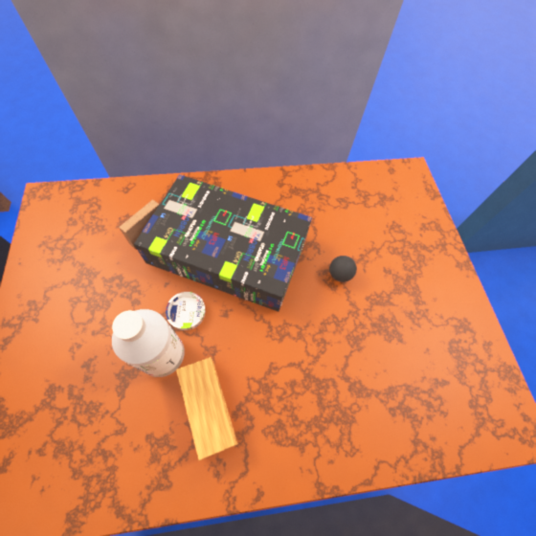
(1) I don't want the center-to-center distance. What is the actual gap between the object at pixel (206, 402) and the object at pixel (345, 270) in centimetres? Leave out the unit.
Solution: 22.2
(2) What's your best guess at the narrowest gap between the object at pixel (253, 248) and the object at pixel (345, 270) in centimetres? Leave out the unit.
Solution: 5.1
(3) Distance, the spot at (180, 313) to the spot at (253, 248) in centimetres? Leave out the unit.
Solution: 14.8
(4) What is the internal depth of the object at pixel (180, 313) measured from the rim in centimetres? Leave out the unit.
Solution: 1.1
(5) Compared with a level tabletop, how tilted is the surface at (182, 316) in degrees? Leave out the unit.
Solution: 0
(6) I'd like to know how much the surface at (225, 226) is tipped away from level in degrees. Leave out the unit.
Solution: 0
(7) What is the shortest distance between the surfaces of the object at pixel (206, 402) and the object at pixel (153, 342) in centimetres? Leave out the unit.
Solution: 0.9
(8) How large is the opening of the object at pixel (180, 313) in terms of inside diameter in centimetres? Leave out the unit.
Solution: 5.1
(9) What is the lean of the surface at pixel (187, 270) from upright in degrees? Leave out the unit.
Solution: 0
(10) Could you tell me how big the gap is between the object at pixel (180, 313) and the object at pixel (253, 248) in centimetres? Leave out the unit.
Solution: 2.3
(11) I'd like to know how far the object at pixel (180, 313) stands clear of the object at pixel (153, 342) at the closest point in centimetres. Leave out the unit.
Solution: 0.9
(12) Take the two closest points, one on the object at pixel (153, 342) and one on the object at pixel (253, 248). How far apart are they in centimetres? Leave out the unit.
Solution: 8.8
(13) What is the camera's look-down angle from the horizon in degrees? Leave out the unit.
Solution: 63
